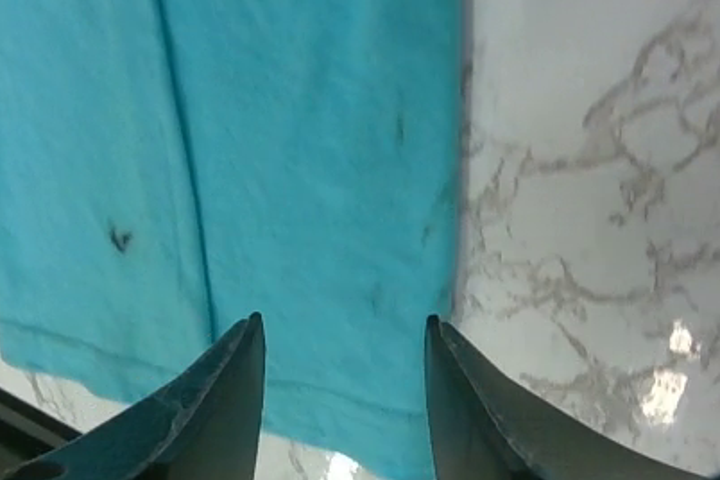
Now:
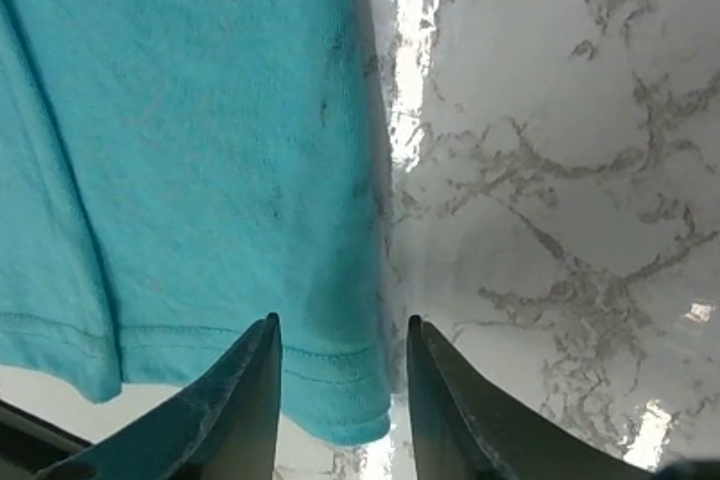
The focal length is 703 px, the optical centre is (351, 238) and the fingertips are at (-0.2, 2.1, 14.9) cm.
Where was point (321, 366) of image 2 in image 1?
[395, 421]
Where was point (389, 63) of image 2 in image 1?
[477, 208]
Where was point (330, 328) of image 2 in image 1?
[408, 393]
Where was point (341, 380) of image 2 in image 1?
[410, 433]
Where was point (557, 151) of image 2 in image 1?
[590, 282]
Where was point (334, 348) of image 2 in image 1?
[408, 408]
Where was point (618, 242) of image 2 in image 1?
[627, 350]
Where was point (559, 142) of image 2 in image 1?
[592, 277]
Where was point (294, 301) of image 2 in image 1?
[380, 371]
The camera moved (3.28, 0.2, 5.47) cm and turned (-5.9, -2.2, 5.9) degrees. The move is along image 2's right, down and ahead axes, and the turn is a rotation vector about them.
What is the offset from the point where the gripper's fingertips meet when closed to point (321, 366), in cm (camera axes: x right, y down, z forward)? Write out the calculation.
Match in image 1: (395, 421)
Lens distortion: small
Corrected for the turn = (395, 421) rotated by (5.9, 2.2, -5.9) degrees = (436, 339)
Disparity in x = 436 − 321 = 115 px
Pixels from centre = 436 − 351 = 85 px
Depth = (focal length × move right − pixels from centre × move ahead) ÷ disparity = (703 × 3.28 − 85 × 5.47) ÷ 115 = (2305.84 − 464.95) ÷ 115 = 1840.89 ÷ 115 = 16.0 cm
Right of the camera = (x − centre x) × depth ÷ focal length = (321 − 351) × 16.0 ÷ 703 = -0.7 cm
Down from the camera = (y − centre y) × depth ÷ focal length = (366 − 238) × 16.0 ÷ 703 = 2.9 cm
Offset = (right, down, depth) − fingertips = (-0.7, 2.9, 16.0) − (-0.2, 2.1, 14.9) = (-0.5, 0.8, 1.1) cm
Would closing now pinch that exact spot? maybe
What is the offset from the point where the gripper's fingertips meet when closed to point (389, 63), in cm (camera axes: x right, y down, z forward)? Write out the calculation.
Match in image 1: (477, 208)
Lens distortion: small
Corrected for the turn = (477, 208) rotated by (5.9, 2.2, -5.9) degrees = (499, 120)
Disparity in x = 499 − 389 = 110 px
Pixels from centre = 499 − 351 = 148 px
Depth = (focal length × move right − pixels from centre × move ahead) ÷ disparity = (703 × 3.28 − 148 × 5.47) ÷ 110 = (2305.84 − 809.56) ÷ 110 = 1496.28 ÷ 110 = 13.6 cm
Right of the camera = (x − centre x) × depth ÷ focal length = (389 − 351) × 13.6 ÷ 703 = 0.7 cm
Down from the camera = (y − centre y) × depth ÷ focal length = (63 − 238) × 13.6 ÷ 703 = -3.4 cm
Offset = (right, down, depth) − fingertips = (0.7, -3.4, 13.6) − (-0.2, 2.1, 14.9) = (0.9, -5.5, -1.3) cm
Would closing now pinch that exact spot? no
